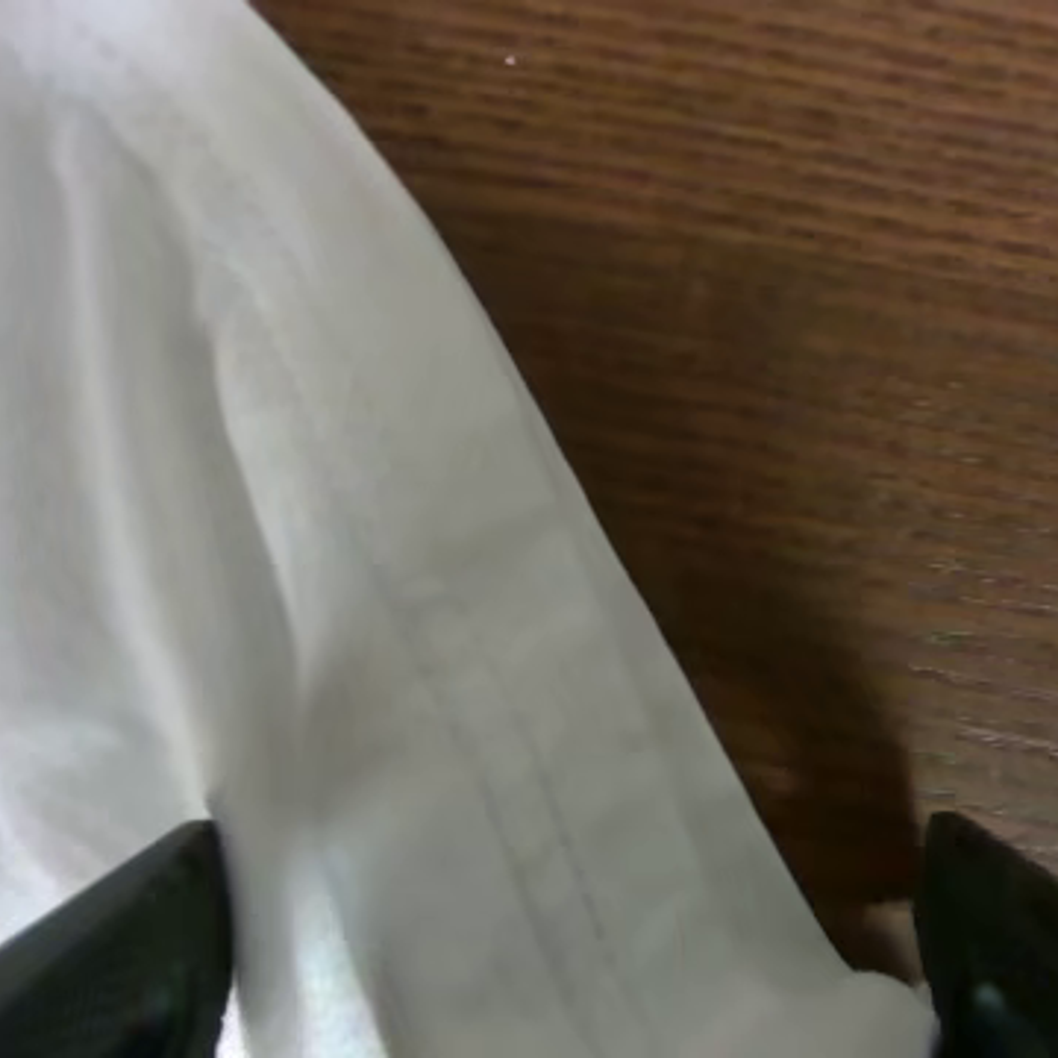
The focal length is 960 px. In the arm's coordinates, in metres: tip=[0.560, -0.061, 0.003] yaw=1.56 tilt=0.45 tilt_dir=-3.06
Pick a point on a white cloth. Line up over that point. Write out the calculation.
White cloth: at (124, 556)
Going straight down, the gripper lands at: (575, 858)
Gap right in the picture ~ -0.047 m
Gap up in the picture ~ 0.030 m
Picture right, in the arm's axes = (cos(yaw), sin(yaw)) = (cos(1.56), sin(1.56)) = (0.011, 1.000)
Picture up, in the arm's axes = (-sin(yaw), cos(yaw)) = (-1.000, 0.011)
Move = gap right * picture right + gap up * picture up = -0.047 * (0.011, 1.000) + 0.030 * (-1.000, 0.011) = (-0.031, -0.047) m
New position = tip + move = (0.560, -0.061) + (-0.031, -0.047) = (0.529, -0.108) m
Distance to move = sqrt((-0.031)**2 + (-0.047)**2) = 0.056 m
Lined up to begin with (within 0.02 m)? 0.056 >= 0.02, so no
